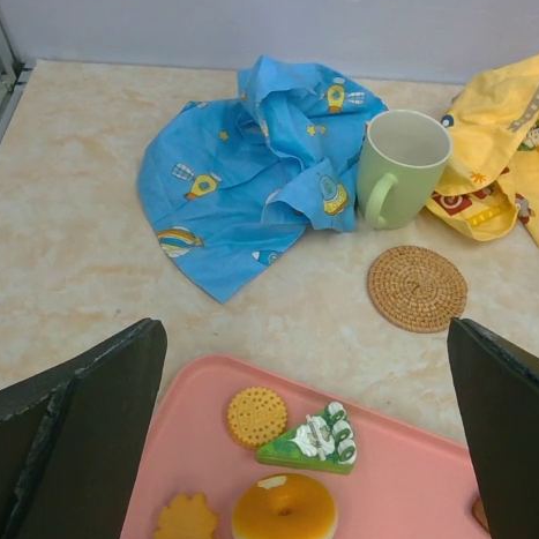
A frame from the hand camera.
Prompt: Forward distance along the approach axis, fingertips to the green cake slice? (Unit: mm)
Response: 48

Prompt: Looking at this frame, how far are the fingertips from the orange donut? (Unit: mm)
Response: 226

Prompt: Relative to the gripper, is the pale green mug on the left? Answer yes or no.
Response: no

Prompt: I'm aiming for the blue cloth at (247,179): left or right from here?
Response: left

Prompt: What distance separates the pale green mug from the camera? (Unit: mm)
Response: 467

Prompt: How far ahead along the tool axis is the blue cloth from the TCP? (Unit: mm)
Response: 330

